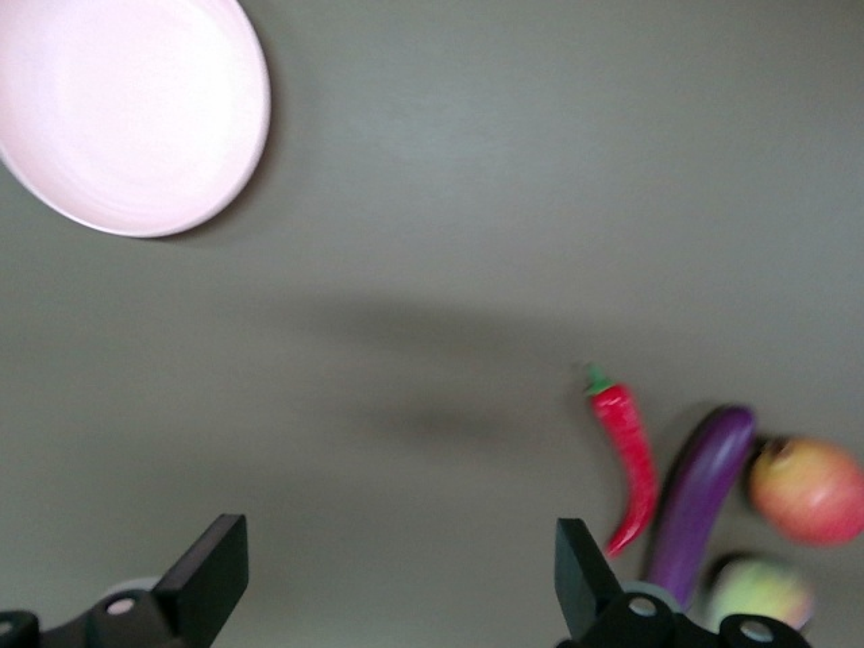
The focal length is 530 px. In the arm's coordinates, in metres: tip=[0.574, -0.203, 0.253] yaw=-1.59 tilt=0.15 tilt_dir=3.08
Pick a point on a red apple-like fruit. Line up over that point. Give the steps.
Red apple-like fruit: at (805, 479)
Spot straight below the gripper: (424, 331)
Offset right in the image ≈ 0.283 m
Offset up in the image ≈ -0.108 m
Image right, in the arm's axes = (cos(yaw), sin(yaw)) = (cos(-1.59), sin(-1.59)) = (-0.019, -1.000)
Image up, in the arm's axes = (-sin(yaw), cos(yaw)) = (1.000, -0.019)
Move = offset right × image right + offset up × image up = 0.283 × (-0.019, -1.000) + (-0.108) × (1.000, -0.019) = (-0.113, -0.281) m
New position = tip + move = (0.574, -0.203) + (-0.113, -0.281) = (0.461, -0.484) m
Distance to move = √((-0.113)² + (-0.281)²) = 0.303 m
Lined up before moving (within 0.02 m)? 0.303 ≥ 0.02, so no
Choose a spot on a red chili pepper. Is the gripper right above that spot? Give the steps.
Red chili pepper: at (613, 404)
Spot straight below the gripper: (424, 331)
Offset right in the image ≈ 0.146 m
Offset up in the image ≈ -0.057 m
Image right, in the arm's axes = (cos(yaw), sin(yaw)) = (cos(-1.59), sin(-1.59)) = (-0.019, -1.000)
Image up, in the arm's axes = (-sin(yaw), cos(yaw)) = (1.000, -0.019)
Move = offset right × image right + offset up × image up = 0.146 × (-0.019, -1.000) + (-0.057) × (1.000, -0.019) = (-0.060, -0.145) m
New position = tip + move = (0.574, -0.203) + (-0.060, -0.145) = (0.514, -0.348) m
Distance to move = √((-0.060)² + (-0.145)²) = 0.157 m
Lined up (within 0.02 m)? 0.157 ≥ 0.02, so no
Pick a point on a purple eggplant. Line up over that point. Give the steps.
Purple eggplant: at (716, 455)
Spot straight below the gripper: (424, 331)
Offset right in the image ≈ 0.224 m
Offset up in the image ≈ -0.096 m
Image right, in the arm's axes = (cos(yaw), sin(yaw)) = (cos(-1.59), sin(-1.59)) = (-0.019, -1.000)
Image up, in the arm's axes = (-sin(yaw), cos(yaw)) = (1.000, -0.019)
Move = offset right × image right + offset up × image up = 0.224 × (-0.019, -1.000) + (-0.096) × (1.000, -0.019) = (-0.100, -0.222) m
New position = tip + move = (0.574, -0.203) + (-0.100, -0.222) = (0.474, -0.425) m
Distance to move = √((-0.100)² + (-0.222)²) = 0.243 m
Lined up before moving (within 0.02 m)? 0.243 ≥ 0.02, so no
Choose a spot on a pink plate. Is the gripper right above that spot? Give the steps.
Pink plate: at (137, 100)
Spot straight below the gripper: (424, 331)
Offset right in the image ≈ -0.203 m
Offset up in the image ≈ 0.176 m
Image right, in the arm's axes = (cos(yaw), sin(yaw)) = (cos(-1.59), sin(-1.59)) = (-0.019, -1.000)
Image up, in the arm's axes = (-sin(yaw), cos(yaw)) = (1.000, -0.019)
Move = offset right × image right + offset up × image up = -0.203 × (-0.019, -1.000) + 0.176 × (1.000, -0.019) = (0.180, 0.200) m
New position = tip + move = (0.574, -0.203) + (0.180, 0.200) = (0.754, -0.003) m
Distance to move = √(0.180² + 0.200²) = 0.269 m
Lined up (within 0.02 m)? 0.269 ≥ 0.02, so no
